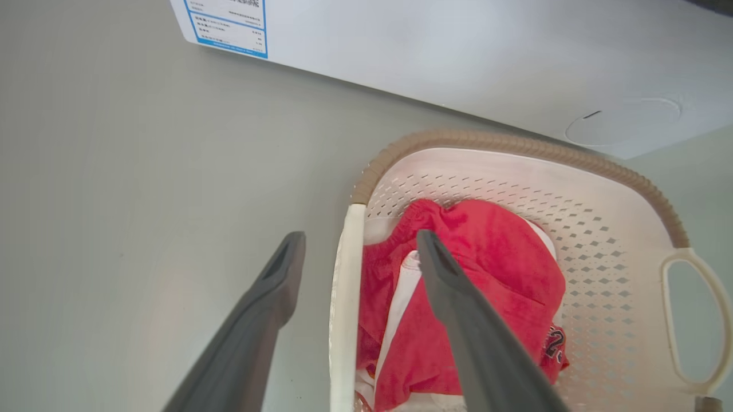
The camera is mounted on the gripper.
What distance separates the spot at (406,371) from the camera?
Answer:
About 0.217 meters.
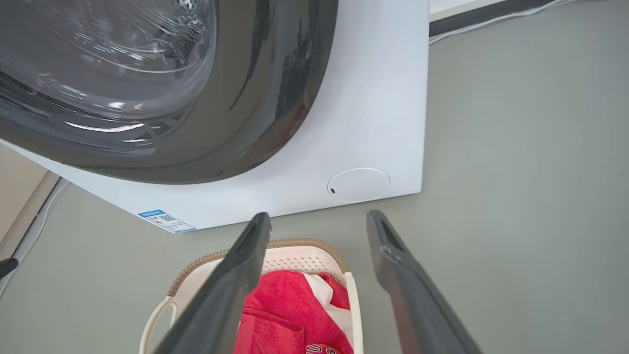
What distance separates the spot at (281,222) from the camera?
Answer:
About 0.483 meters.
